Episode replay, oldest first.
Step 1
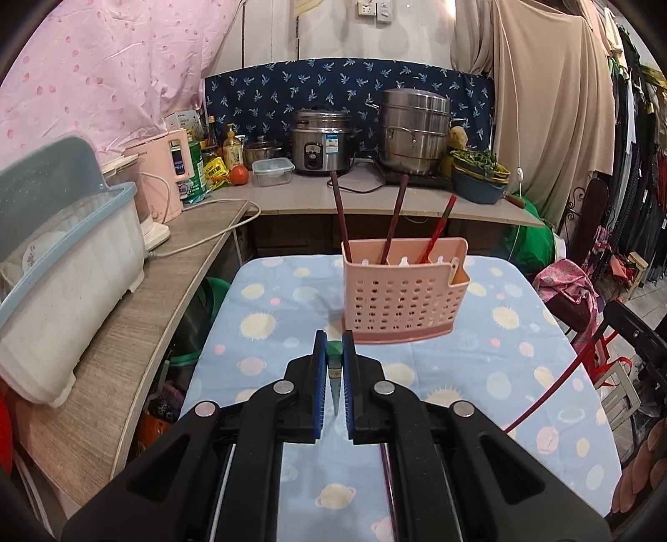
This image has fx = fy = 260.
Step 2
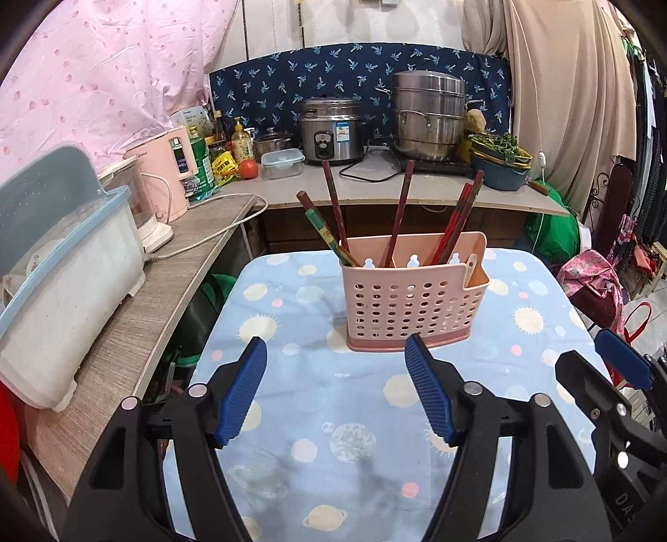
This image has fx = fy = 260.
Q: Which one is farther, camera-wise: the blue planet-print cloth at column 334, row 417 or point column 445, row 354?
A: point column 445, row 354
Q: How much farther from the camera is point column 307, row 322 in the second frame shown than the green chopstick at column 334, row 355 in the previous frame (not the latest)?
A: 28.5 centimetres
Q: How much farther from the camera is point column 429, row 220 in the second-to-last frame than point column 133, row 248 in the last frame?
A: 50.8 centimetres
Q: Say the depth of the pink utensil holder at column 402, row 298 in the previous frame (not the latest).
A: 33.5 centimetres
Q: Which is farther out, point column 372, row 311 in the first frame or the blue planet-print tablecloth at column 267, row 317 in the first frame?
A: the blue planet-print tablecloth at column 267, row 317 in the first frame
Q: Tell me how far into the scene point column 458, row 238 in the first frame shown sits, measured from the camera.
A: 35.5 centimetres
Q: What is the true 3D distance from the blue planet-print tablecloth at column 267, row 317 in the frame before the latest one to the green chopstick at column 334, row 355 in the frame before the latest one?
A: 34.1 centimetres
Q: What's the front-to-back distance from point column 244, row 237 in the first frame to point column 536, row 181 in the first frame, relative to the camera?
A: 18.0 centimetres
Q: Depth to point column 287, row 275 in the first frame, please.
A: 52.4 centimetres
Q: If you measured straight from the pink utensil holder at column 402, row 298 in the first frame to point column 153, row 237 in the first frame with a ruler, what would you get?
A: 54.1 centimetres
